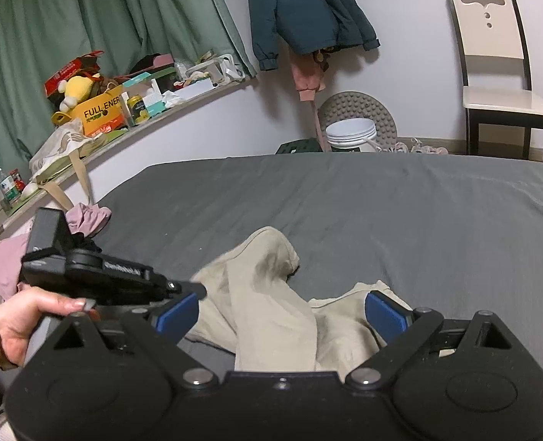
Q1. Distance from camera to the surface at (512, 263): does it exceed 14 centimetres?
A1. yep

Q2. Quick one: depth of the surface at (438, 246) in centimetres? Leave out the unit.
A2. 26.8

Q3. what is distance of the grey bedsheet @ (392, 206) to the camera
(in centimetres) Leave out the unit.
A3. 35.2

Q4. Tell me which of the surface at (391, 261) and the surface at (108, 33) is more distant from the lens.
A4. surface at (108, 33)

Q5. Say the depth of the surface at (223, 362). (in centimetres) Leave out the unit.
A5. 22.0

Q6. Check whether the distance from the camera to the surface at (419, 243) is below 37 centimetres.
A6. yep

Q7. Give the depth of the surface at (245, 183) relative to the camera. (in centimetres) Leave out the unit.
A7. 55.8

